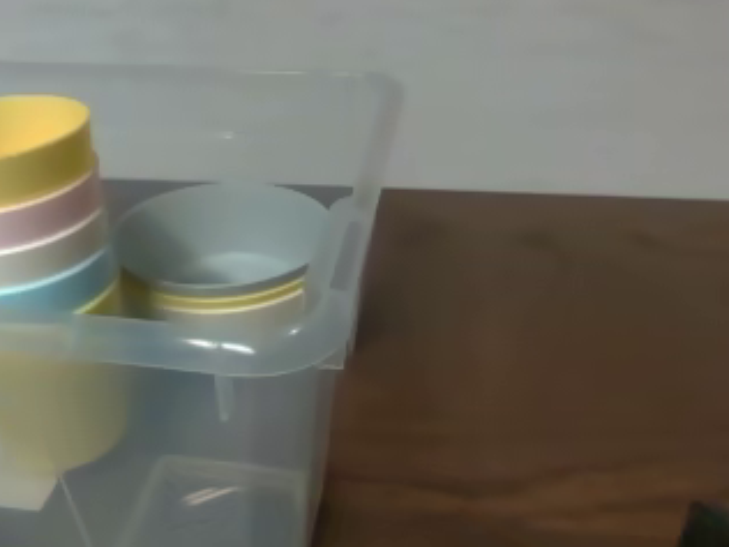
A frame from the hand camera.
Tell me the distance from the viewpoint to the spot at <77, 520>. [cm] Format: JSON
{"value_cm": 25.7}
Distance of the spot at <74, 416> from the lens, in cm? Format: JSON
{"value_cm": 22.4}
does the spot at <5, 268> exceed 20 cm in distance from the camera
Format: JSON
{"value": true}
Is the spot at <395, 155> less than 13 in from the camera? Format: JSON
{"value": false}
